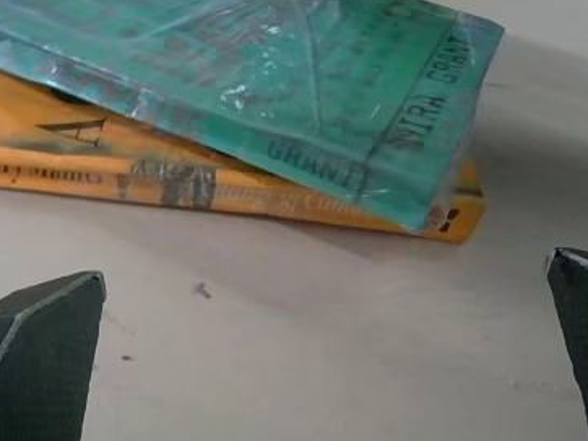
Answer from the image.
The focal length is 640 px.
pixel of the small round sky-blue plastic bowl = small round sky-blue plastic bowl not visible
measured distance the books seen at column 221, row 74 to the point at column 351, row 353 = 116 millimeters
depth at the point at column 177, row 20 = 278 millimeters
